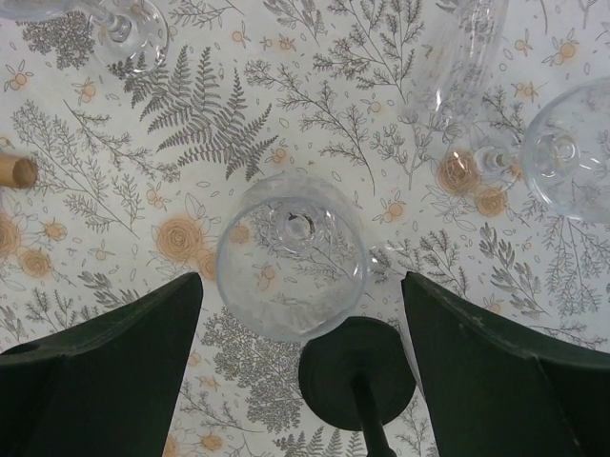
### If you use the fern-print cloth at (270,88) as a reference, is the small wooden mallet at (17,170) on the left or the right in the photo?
left

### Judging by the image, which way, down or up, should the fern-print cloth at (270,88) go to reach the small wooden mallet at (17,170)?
down

